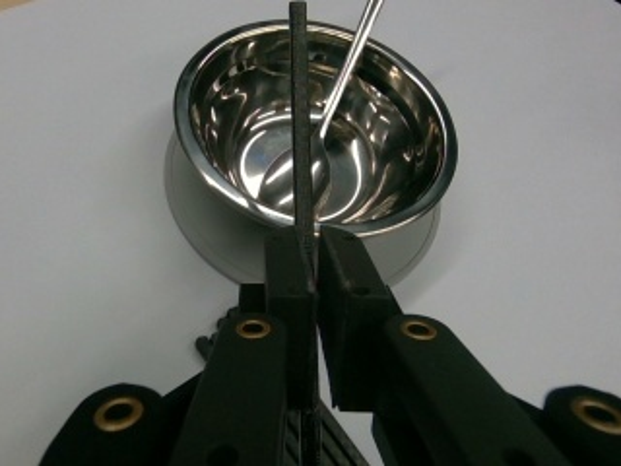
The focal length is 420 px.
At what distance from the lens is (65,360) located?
0.17 meters

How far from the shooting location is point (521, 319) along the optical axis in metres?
0.23

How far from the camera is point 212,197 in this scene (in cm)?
21.9

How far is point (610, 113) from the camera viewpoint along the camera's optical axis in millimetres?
339

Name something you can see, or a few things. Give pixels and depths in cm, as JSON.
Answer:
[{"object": "metal spoon", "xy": [352, 59], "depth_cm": 23.2}, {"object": "shiny steel bowl", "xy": [189, 92], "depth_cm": 19.0}, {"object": "thin black chopstick", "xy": [299, 117], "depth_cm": 11.3}]

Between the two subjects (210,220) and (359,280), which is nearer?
(359,280)

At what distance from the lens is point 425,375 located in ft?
0.20

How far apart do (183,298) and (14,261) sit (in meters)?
0.08

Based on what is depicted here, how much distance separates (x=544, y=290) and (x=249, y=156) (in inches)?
7.10

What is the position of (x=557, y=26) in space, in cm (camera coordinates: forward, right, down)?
(38.5, 21.3, -18.0)

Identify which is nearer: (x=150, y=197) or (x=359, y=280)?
(x=359, y=280)

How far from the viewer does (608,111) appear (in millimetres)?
340

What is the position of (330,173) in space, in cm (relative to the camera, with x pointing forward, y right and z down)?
(23.2, 1.0, -3.2)

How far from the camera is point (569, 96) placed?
34.0 centimetres

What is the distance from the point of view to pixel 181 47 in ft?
0.91

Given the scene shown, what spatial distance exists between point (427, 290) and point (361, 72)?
0.13m

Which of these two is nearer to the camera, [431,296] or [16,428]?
[16,428]

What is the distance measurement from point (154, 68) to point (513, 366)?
26.8 cm
